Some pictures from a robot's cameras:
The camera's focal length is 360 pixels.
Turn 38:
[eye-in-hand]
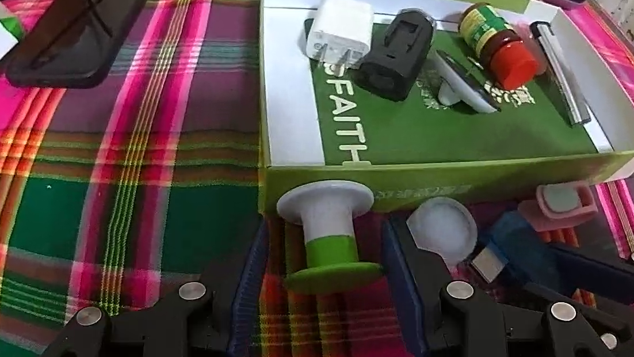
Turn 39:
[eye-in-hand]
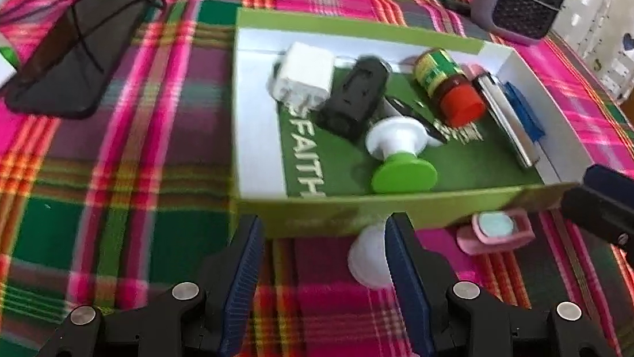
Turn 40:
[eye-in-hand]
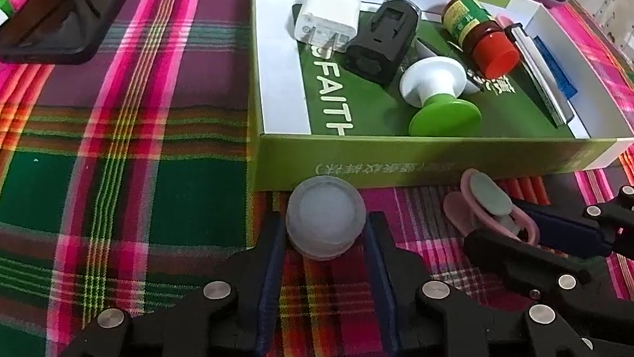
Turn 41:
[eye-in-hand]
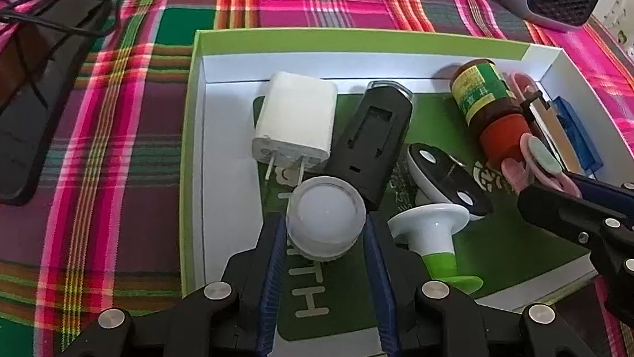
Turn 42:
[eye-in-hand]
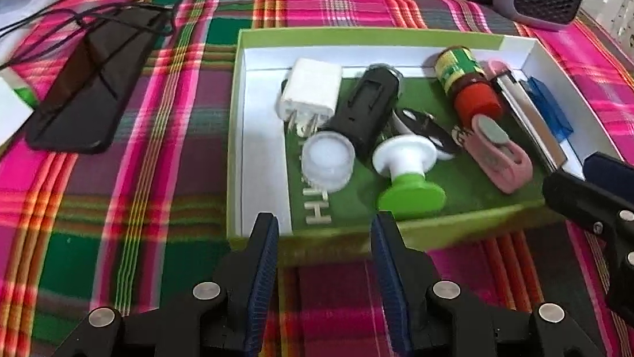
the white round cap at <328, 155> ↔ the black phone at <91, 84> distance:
7 in
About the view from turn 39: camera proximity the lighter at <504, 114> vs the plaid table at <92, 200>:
the plaid table
